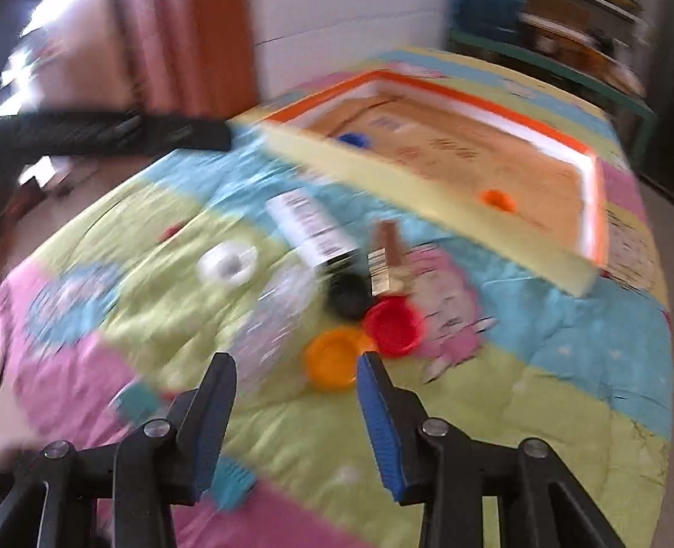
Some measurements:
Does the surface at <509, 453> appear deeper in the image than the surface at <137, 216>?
No.
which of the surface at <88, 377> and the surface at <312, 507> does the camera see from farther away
The surface at <88, 377>.
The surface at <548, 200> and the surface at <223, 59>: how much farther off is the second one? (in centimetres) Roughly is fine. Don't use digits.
Six centimetres.
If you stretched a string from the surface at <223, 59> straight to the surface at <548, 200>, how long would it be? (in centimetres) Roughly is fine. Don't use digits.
Thirty-seven centimetres.
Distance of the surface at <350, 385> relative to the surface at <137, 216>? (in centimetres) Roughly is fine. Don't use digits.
Twenty-one centimetres.
